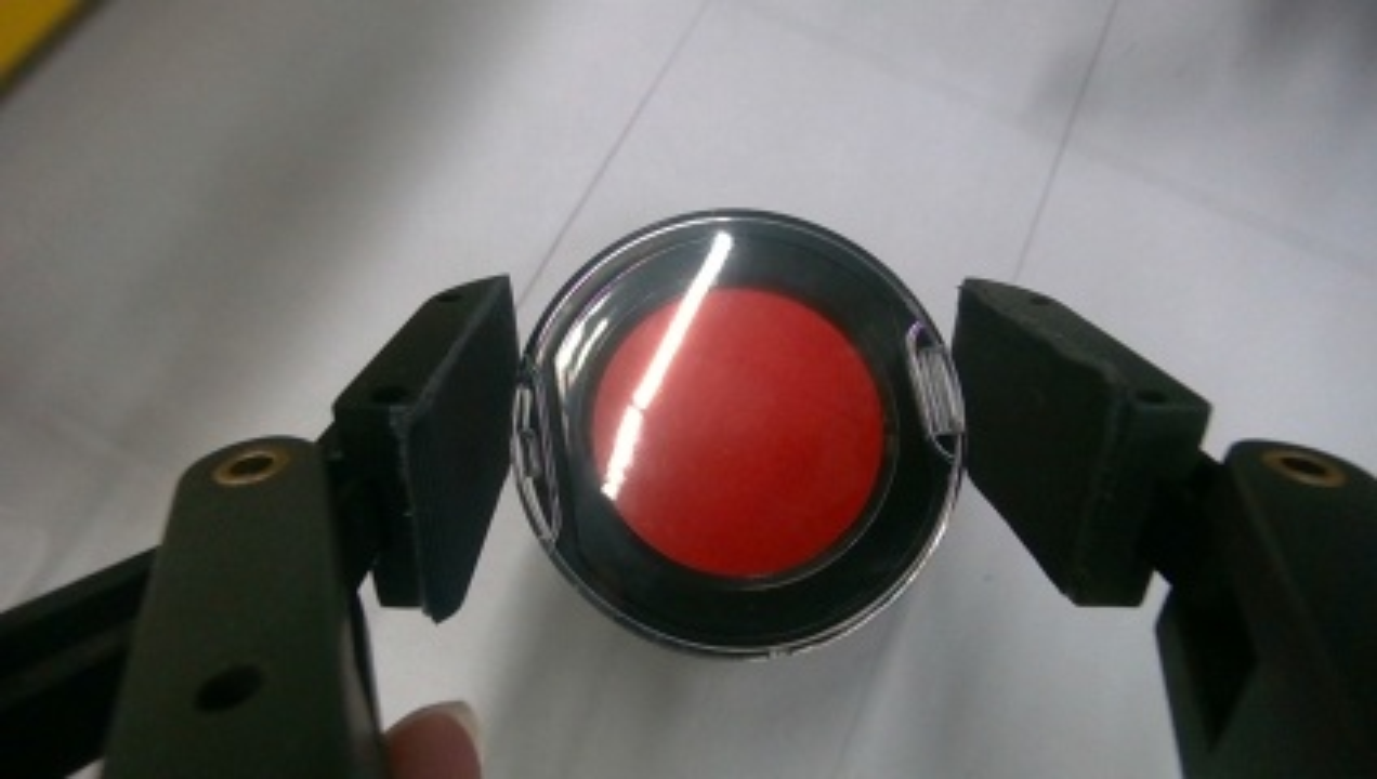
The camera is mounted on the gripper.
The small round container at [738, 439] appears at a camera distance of 9.0 cm.
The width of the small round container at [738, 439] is 5.7 cm.
